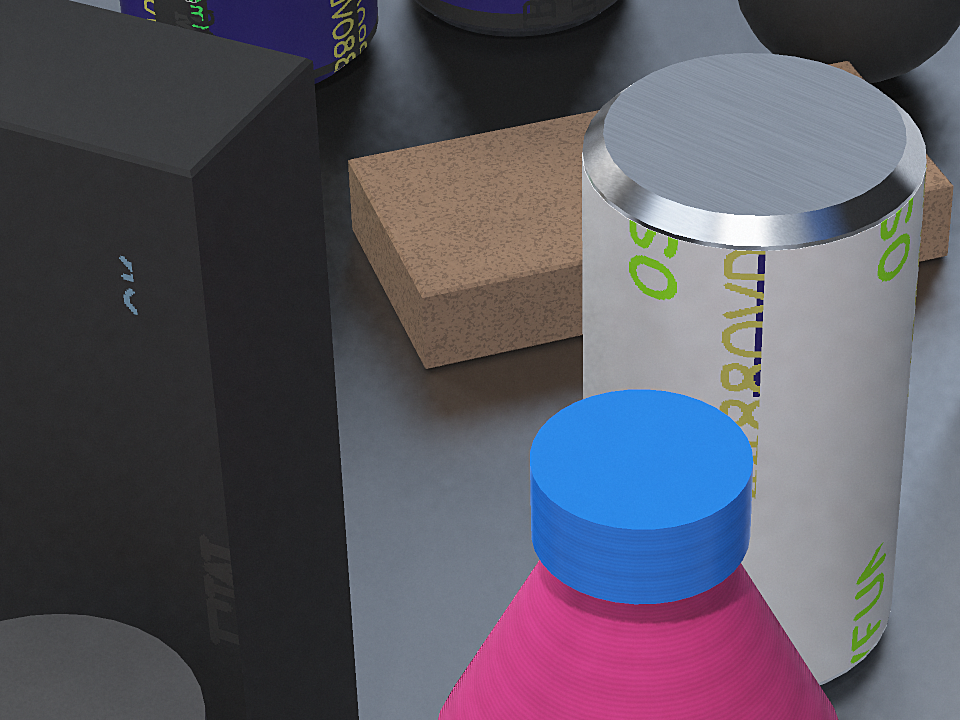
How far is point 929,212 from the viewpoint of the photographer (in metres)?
0.723

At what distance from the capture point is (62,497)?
1.679 feet

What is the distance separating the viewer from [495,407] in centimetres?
68.9

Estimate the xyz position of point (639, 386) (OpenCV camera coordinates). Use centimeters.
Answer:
(3.1, 0.5, 56.4)

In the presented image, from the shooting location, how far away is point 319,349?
511 mm

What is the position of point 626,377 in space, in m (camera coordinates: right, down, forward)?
(0.029, 0.003, 0.566)

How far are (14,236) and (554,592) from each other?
130mm

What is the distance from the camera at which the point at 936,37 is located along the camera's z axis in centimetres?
77.4

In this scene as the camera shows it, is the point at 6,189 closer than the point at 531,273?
Yes

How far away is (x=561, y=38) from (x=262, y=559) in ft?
1.126

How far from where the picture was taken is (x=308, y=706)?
0.547 m

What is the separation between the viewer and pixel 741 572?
0.403m

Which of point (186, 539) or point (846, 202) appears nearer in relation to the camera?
point (186, 539)

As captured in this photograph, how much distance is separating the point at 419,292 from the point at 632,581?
0.311m

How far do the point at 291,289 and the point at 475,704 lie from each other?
0.107 m

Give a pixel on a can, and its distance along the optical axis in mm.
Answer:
[770, 307], 542 mm

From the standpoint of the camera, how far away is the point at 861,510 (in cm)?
58.2

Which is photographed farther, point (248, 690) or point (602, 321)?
point (602, 321)
